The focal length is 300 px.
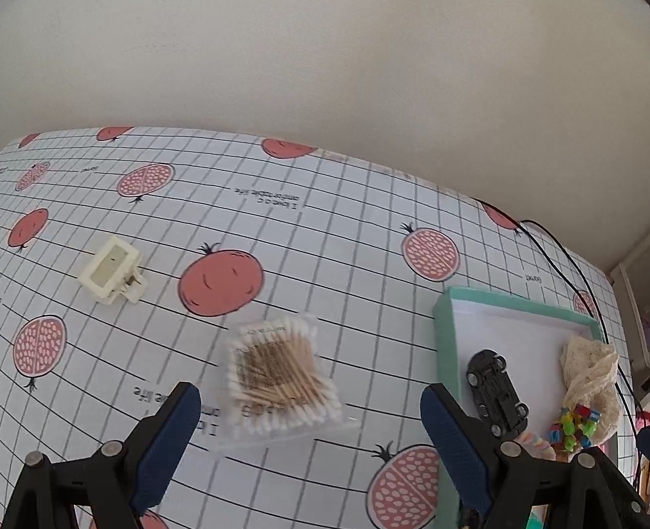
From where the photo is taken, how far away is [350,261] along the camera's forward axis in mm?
266

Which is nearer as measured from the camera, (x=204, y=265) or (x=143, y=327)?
(x=143, y=327)

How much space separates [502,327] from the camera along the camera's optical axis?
244mm

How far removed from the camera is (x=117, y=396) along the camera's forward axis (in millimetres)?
163

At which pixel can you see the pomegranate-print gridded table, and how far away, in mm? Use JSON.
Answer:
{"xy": [335, 261], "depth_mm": 263}

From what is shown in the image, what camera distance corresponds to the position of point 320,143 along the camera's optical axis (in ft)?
1.41

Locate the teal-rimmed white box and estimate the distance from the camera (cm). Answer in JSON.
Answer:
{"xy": [446, 340], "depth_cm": 21.2}

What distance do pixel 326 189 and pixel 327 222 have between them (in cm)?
5.0

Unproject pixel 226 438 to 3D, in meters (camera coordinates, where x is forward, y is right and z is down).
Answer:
(0.164, -0.063, 0.111)

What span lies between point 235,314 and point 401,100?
339 mm

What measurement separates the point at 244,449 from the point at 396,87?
42.1cm

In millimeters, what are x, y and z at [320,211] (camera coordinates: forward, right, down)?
(297, -4, -53)

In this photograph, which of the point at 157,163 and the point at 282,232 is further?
the point at 157,163

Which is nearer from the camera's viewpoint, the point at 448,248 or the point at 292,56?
the point at 448,248

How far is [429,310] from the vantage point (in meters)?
0.25

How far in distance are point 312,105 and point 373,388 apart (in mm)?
367

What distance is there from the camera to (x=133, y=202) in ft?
0.90

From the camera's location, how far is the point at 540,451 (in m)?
0.17

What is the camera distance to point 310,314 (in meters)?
0.23
